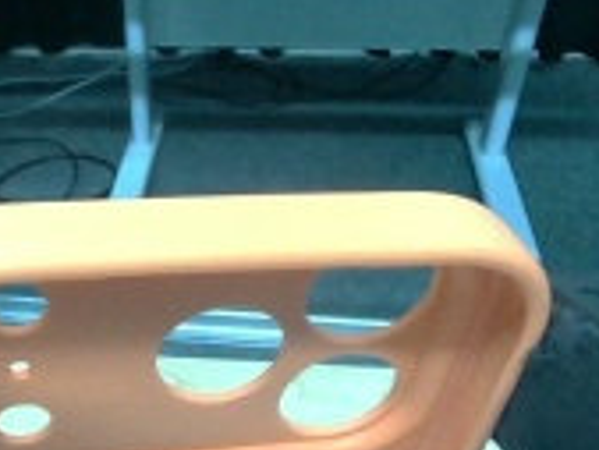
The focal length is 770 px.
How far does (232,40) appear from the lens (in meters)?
1.642

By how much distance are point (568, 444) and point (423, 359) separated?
17 mm

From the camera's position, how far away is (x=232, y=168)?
1741mm

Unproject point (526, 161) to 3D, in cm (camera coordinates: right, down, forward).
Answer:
(47.4, -13.5, 183.5)

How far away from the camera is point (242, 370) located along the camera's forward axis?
43.9 cm

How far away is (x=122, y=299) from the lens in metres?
0.078

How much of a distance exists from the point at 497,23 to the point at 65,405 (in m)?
1.675

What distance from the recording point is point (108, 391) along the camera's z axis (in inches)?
3.29

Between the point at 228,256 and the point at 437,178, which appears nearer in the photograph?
the point at 228,256

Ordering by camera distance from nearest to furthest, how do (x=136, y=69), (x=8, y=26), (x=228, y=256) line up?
1. (x=228, y=256)
2. (x=136, y=69)
3. (x=8, y=26)

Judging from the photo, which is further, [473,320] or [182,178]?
[182,178]

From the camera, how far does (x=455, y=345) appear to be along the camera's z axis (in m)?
0.092

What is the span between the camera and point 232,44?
1652mm

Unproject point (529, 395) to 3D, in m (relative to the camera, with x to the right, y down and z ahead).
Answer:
(0.025, 0.020, 0.095)

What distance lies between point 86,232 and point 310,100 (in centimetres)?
194.8

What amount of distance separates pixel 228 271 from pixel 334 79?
80.76 inches

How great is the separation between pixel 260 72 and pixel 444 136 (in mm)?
518

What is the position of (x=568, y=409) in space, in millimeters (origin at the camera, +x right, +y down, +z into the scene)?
(28, 20, 89)

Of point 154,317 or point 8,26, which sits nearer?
point 154,317

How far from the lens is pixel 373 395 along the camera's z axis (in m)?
0.432

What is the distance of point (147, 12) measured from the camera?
1.583 metres

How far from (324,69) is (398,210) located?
2091mm

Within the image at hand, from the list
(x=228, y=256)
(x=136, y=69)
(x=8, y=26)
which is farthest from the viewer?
(x=8, y=26)
